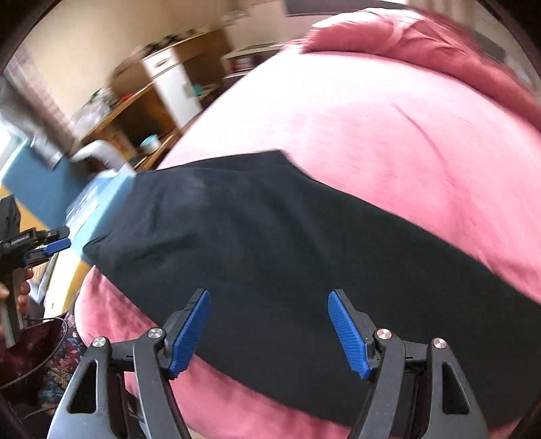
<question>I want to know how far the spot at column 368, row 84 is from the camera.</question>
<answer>I'd say 44.3 cm.</answer>
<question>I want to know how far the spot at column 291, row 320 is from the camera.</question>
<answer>I'd say 19.4 cm.</answer>
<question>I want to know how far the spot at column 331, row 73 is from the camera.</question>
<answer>I'd say 52.9 cm.</answer>
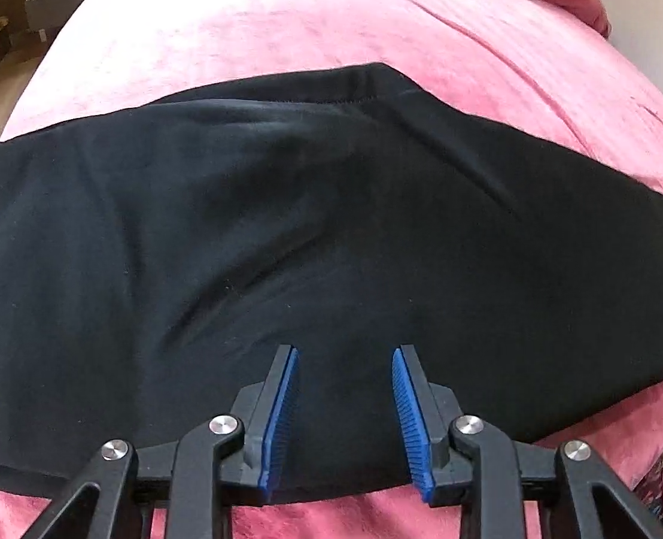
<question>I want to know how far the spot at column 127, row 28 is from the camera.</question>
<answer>I'd say 27.2 cm.</answer>
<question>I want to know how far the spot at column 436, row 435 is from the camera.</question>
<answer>I'd say 7.5 cm.</answer>
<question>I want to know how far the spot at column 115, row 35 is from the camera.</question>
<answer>I'd say 26.5 cm.</answer>
